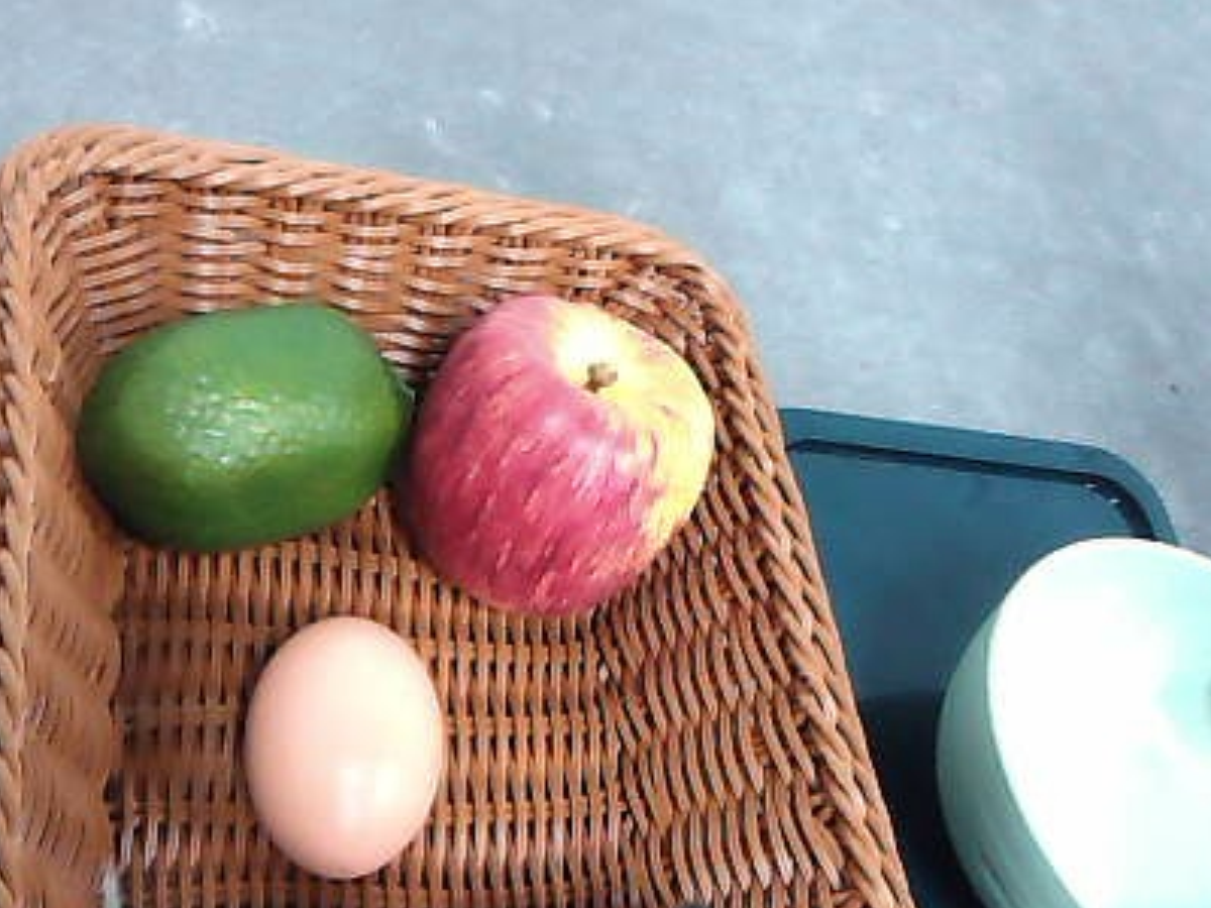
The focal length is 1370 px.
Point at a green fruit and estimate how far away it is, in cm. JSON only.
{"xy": [246, 428], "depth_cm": 30.3}
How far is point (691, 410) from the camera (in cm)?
32.5
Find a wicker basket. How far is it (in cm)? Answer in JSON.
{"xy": [28, 594], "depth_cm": 26.8}
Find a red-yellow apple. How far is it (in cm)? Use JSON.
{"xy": [558, 449], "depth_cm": 30.8}
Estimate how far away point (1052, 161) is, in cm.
57.6
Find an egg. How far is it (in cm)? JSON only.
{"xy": [340, 749], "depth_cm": 29.0}
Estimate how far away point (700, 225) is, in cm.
48.6
